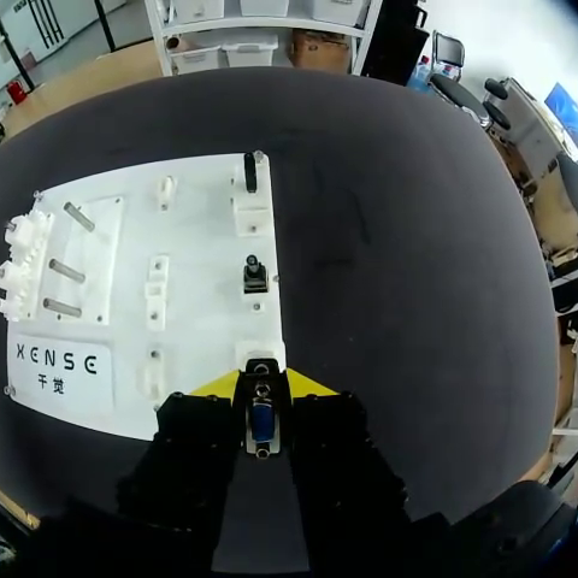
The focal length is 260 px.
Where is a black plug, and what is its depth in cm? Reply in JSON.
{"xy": [253, 275], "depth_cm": 16.6}
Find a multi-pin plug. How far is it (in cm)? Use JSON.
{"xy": [260, 424], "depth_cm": 8.7}
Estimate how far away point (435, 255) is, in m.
0.22
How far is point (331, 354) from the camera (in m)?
0.19
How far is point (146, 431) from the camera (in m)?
0.15
